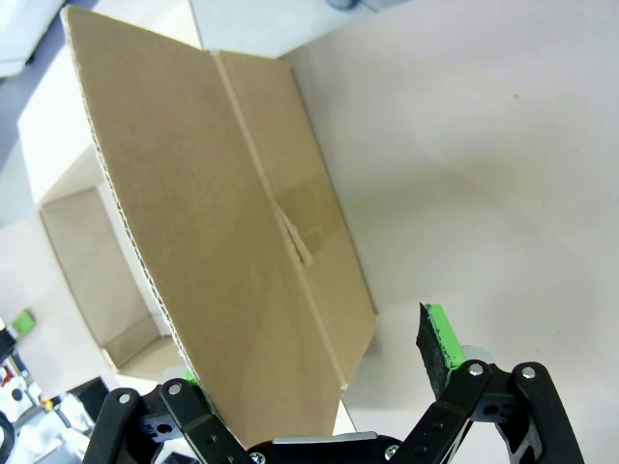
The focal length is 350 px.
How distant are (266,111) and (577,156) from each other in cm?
23.5

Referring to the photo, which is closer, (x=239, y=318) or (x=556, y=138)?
(x=239, y=318)

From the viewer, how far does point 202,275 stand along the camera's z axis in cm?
13.7

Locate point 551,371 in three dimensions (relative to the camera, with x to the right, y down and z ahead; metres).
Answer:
(0.237, 0.128, 0.273)

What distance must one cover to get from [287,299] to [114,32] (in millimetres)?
160

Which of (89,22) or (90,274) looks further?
(90,274)

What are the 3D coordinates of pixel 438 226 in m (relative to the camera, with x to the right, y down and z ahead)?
(0.106, -0.012, 0.280)

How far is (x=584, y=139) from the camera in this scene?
20.3cm

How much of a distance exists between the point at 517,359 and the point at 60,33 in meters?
2.56

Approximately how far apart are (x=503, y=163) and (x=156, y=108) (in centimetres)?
23.9

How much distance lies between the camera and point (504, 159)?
23.9cm

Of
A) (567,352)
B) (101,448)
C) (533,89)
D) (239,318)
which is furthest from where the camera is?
(567,352)

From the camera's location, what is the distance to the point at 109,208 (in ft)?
1.50

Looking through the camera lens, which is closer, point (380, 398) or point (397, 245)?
point (397, 245)

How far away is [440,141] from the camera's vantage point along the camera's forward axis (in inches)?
10.07

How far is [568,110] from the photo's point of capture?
20.2cm

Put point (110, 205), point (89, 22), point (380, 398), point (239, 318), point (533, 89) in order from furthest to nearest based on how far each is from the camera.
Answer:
point (110, 205), point (380, 398), point (533, 89), point (239, 318), point (89, 22)

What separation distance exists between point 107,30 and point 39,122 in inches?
12.00

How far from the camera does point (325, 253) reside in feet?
0.85

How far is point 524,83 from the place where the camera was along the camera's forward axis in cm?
21.1

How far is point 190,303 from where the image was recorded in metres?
0.13

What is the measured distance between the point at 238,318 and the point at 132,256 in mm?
394

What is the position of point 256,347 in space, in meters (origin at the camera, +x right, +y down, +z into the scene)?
(-0.025, 0.049, 0.157)
